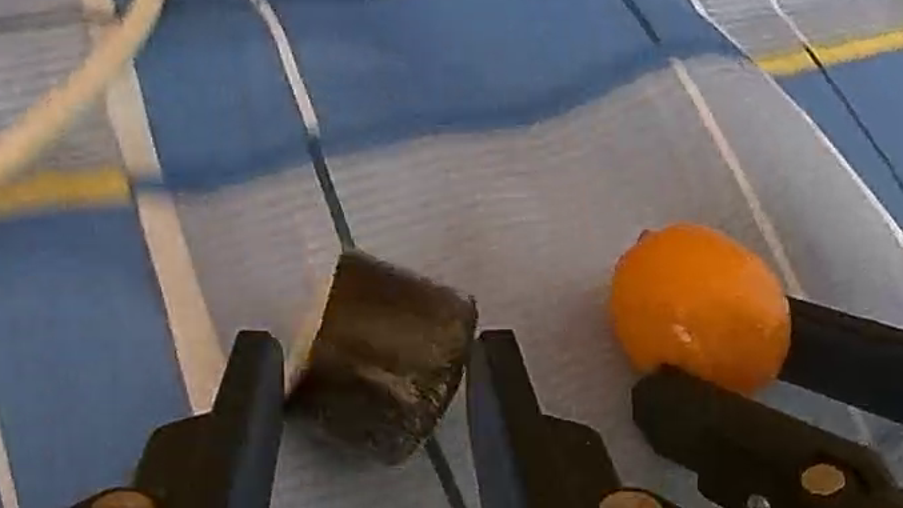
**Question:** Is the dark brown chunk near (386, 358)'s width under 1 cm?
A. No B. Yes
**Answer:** A

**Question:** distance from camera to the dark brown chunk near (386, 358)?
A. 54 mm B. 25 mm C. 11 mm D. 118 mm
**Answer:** D

